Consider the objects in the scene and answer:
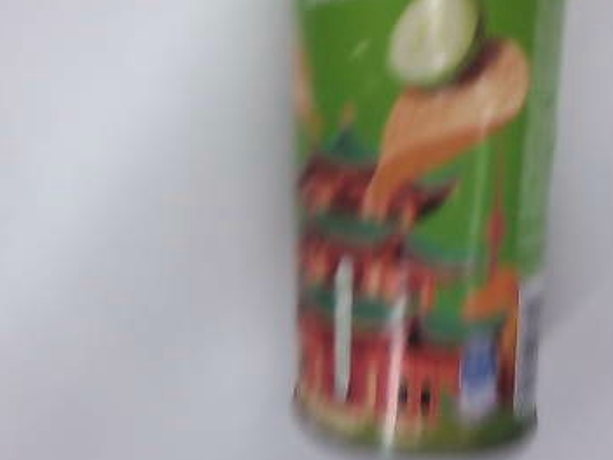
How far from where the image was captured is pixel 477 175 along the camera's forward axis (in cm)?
18.1

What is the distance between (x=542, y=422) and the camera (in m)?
0.26

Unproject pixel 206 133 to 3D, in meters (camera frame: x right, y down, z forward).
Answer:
(-0.032, -0.031, 0.251)

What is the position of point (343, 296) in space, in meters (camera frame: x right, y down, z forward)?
(0.009, 0.016, 0.195)

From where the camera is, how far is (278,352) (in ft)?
0.87

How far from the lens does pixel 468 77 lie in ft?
0.57

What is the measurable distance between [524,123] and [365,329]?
2.41 inches

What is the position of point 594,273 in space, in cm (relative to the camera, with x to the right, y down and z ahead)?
(8.8, 1.3, 24.6)

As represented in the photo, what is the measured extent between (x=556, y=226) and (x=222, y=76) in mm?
113

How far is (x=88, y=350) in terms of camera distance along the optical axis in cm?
27.2

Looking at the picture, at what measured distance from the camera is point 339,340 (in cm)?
19.9

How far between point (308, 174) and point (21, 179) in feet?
0.37

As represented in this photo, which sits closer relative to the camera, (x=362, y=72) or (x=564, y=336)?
(x=362, y=72)

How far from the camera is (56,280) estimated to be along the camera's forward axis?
0.27 metres

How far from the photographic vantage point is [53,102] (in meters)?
0.25

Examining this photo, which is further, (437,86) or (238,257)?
(238,257)

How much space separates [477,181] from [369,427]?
67 millimetres

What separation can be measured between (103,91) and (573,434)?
7.31 inches

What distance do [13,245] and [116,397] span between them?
0.206 ft

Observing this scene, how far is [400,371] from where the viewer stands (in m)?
0.19
